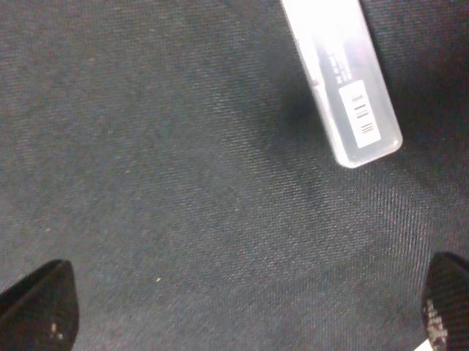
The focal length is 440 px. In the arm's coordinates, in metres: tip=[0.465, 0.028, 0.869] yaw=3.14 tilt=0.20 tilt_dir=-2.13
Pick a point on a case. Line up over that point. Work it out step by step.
Case: at (341, 81)
Where the gripper would land: (219, 176)
Offset right in the image ≈ 0.065 m
Offset up in the image ≈ 0.052 m
Image right, in the arm's axes = (cos(yaw), sin(yaw)) = (cos(3.14), sin(3.14)) = (-1.000, 0.002)
Image up, in the arm's axes = (-sin(yaw), cos(yaw)) = (-0.002, -1.000)
Move = offset right · image right + offset up · image up = 0.065 · (-1.000, 0.002) + 0.052 · (-0.002, -1.000) = (-0.065, -0.052) m
Goal = tip + move = (0.465, 0.028) + (-0.065, -0.052) = (0.400, -0.024) m
Distance to move = √((-0.065)² + (-0.052)²) = 0.083 m
Lined up to begin with (within 0.02 m)? 0.083 ≥ 0.02, so no
